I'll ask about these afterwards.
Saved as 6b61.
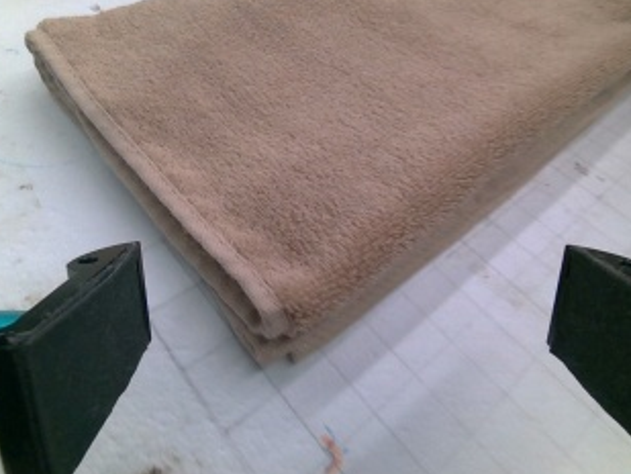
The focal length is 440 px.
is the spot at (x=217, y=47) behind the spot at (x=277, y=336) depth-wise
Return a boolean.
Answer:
True
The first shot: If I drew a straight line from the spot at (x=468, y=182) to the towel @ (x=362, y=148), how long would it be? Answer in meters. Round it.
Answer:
0.04 metres
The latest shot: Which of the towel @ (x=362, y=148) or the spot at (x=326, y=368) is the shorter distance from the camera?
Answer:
The spot at (x=326, y=368)
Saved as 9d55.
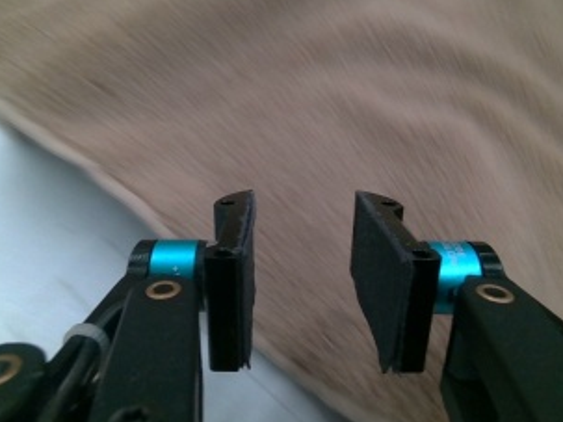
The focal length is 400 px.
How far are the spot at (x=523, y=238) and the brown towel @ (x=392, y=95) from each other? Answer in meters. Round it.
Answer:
0.08 metres
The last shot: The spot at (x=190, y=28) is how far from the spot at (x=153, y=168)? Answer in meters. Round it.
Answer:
0.08 metres
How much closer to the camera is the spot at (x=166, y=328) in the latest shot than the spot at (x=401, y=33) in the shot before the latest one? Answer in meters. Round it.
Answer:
0.18 metres
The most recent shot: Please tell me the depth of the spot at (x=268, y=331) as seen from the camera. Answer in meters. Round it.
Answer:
0.13 metres
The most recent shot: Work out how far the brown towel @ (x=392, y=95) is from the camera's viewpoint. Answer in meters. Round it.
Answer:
0.19 metres
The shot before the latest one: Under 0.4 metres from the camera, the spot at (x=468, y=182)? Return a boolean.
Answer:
True
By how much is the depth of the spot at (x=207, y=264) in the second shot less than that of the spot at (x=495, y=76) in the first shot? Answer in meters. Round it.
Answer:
0.15 metres
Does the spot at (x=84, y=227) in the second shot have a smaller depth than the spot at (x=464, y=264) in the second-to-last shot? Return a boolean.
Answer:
True
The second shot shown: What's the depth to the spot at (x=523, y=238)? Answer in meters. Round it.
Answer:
0.16 metres
